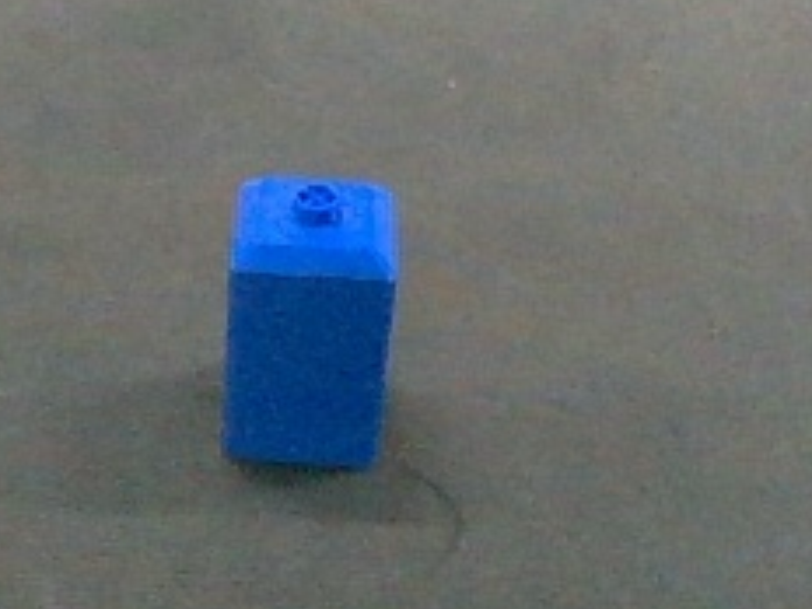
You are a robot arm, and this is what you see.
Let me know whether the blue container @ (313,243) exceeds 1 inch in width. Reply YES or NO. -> YES
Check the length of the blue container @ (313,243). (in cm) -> I'd guess 8.2 centimeters.
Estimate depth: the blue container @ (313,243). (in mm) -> The camera is 384 millimeters from the blue container @ (313,243).
